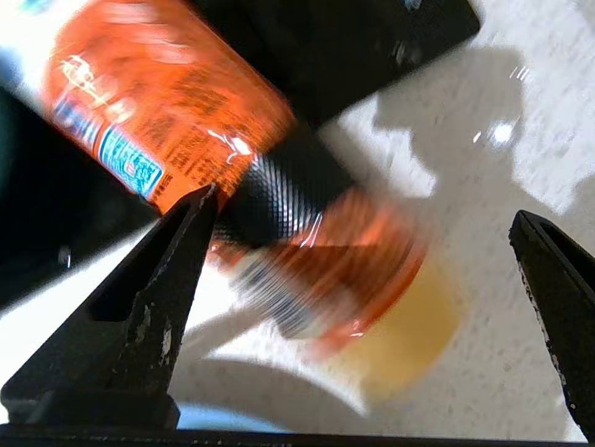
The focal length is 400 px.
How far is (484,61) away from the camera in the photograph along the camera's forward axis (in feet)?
0.522

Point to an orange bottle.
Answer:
[190,143]

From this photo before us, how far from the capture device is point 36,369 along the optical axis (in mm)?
65

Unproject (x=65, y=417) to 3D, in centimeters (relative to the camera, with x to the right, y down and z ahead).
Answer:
(-3.2, 2.7, 5.7)

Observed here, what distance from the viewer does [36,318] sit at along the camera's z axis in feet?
0.477

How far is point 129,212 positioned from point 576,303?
0.451 ft

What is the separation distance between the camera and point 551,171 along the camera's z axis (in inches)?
6.40

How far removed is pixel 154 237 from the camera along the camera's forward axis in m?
0.092

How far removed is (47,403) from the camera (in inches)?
2.27

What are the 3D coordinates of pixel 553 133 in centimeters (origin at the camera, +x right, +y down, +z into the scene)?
(10.8, -3.8, 16.2)

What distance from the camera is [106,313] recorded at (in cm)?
7.7

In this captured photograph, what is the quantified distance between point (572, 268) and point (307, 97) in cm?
10.5

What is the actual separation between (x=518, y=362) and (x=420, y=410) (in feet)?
0.154

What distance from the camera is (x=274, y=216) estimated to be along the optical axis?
114 millimetres

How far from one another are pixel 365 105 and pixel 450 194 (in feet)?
0.162
